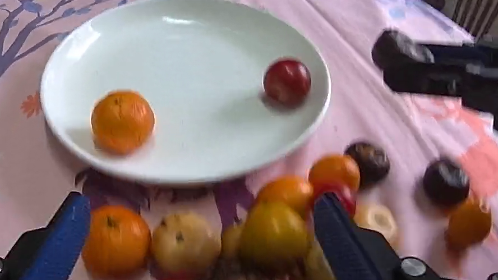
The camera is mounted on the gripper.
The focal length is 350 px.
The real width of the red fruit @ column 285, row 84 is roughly 4cm.
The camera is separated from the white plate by 36cm.
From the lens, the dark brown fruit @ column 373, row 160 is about 24cm away.
